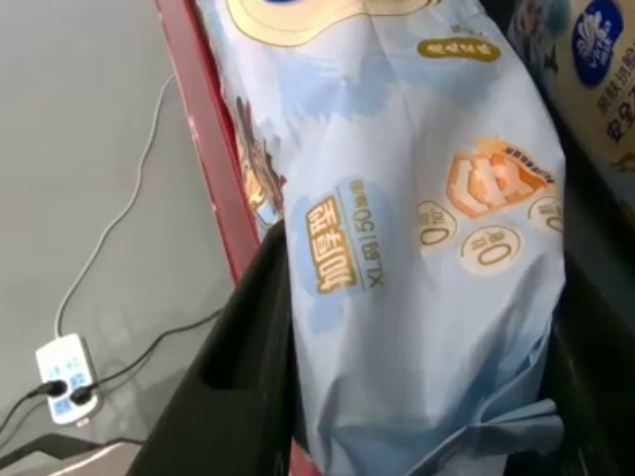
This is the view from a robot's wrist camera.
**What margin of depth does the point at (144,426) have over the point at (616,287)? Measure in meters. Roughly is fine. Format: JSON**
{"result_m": 0.88}

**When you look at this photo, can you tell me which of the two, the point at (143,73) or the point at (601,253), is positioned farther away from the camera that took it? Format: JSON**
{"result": "point at (143,73)"}

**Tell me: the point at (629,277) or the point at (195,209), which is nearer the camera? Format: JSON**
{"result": "point at (629,277)"}

